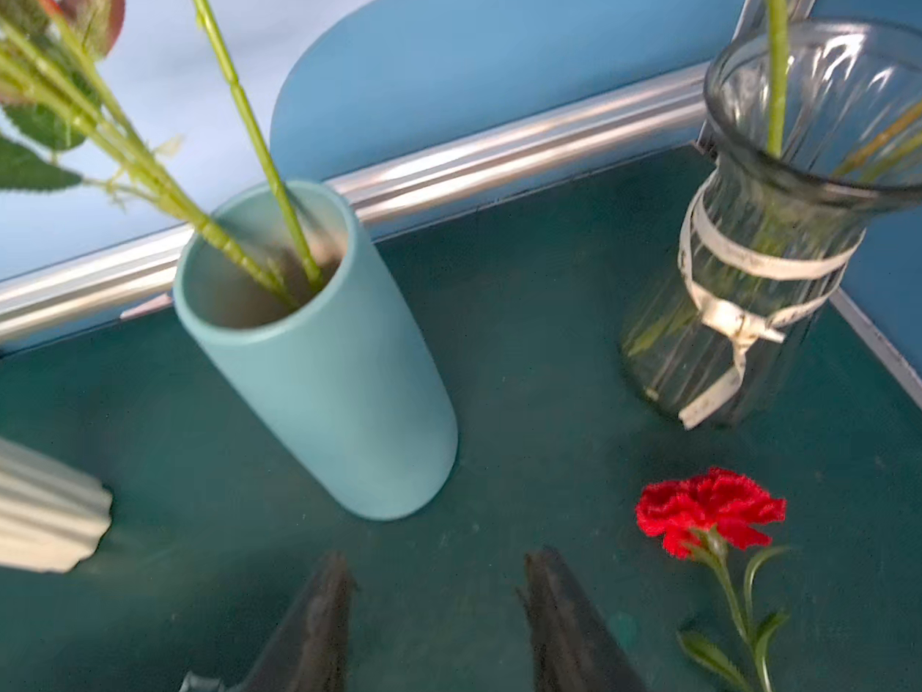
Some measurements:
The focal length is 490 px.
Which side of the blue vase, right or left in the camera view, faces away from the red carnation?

left

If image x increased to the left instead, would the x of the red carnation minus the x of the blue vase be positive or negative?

negative

